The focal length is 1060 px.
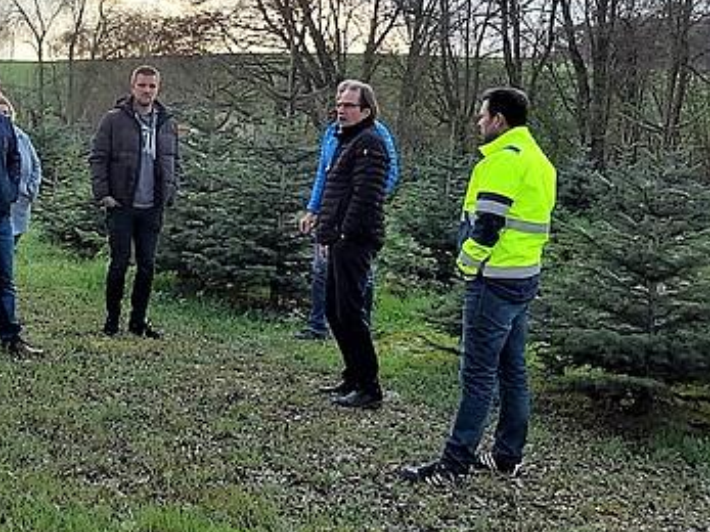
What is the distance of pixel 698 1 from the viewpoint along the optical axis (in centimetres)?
2388

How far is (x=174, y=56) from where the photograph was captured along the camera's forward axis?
28.3 meters

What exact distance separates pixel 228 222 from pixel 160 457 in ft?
15.7

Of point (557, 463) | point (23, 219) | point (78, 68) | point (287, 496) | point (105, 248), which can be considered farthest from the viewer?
point (78, 68)

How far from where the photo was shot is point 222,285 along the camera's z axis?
10057 mm

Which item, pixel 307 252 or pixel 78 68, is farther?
pixel 78 68

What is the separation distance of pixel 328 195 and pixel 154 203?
1912mm

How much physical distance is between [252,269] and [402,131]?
17614mm

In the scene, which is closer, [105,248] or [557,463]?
[557,463]

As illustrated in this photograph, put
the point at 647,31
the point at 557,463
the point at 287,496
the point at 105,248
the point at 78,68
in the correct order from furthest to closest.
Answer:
1. the point at 78,68
2. the point at 647,31
3. the point at 105,248
4. the point at 557,463
5. the point at 287,496

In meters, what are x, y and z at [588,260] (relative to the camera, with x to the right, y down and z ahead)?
(1.42, -0.03, 6.76)

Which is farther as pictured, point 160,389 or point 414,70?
point 414,70

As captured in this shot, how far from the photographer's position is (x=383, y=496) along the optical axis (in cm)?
495

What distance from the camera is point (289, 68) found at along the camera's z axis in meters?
29.2

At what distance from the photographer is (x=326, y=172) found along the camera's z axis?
735 centimetres

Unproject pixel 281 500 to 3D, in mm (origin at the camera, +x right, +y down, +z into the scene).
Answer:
(-335, 1052, 4769)

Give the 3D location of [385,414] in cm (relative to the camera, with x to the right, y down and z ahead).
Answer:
(18, 91, 659)

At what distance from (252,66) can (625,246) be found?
23321 mm

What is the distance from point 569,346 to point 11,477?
3.46 metres

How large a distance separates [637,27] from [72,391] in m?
20.6

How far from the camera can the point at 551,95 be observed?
86.9 feet

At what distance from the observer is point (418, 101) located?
27.5 m

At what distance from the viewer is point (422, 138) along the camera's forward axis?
26.2 meters
